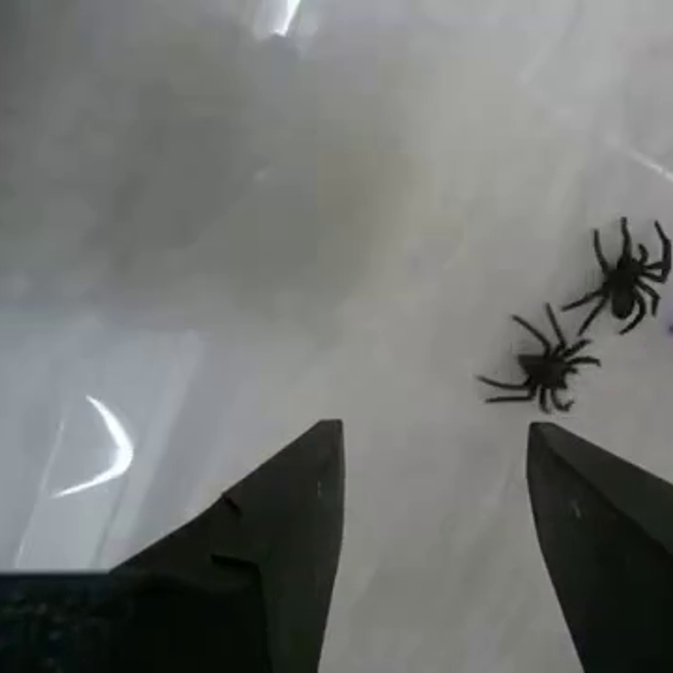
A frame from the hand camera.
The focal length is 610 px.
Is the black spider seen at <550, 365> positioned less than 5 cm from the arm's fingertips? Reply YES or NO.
NO

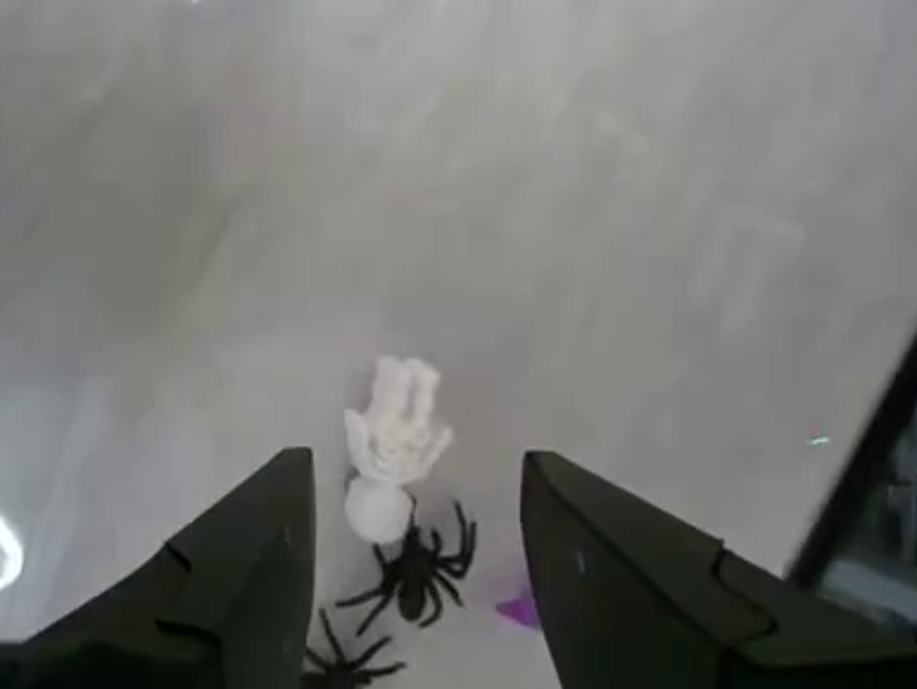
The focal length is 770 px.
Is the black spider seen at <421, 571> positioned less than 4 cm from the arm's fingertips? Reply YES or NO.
NO

